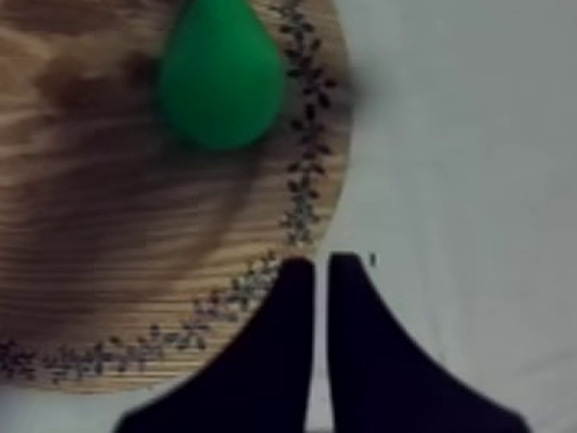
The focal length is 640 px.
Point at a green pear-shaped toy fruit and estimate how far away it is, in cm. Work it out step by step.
Location: (223, 74)
Endpoints: (192, 139), (254, 14)
Size in pixels = √((254 − 192)² + (139 − 14)²) = 140 px
Actual size ≈ 6.6 cm
Depth = focal length × actual size ÷ size in pixels = 640 × 6.6 ÷ 140 = 30.2 cm
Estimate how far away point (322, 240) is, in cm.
35.4
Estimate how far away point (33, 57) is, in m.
0.296
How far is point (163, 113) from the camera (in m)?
0.320
